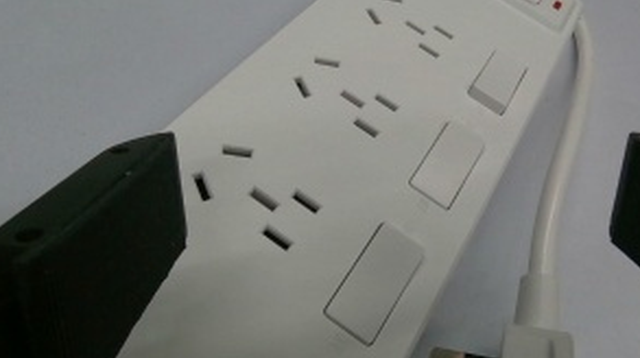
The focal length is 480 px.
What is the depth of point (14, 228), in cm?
6.1
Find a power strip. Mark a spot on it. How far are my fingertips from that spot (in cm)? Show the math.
Where the fingertips would meet: at (407, 180), depth ≈ 11.4 cm
Power strip: at (348, 140), depth ≈ 13.9 cm
Forward = object depth - fingertip depth = 13.9 - 11.4 = 2.5 cm
Right of the fingertips ≈ -1.5 cm
Down from the fingertips ≈ -1.0 cm
Straight-line distance = √(forward² + right² + down²) = √(2.5² + (-1.5)² + (-1.0)²) = 3.1 cm
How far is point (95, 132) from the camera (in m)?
0.146
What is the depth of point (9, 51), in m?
0.153
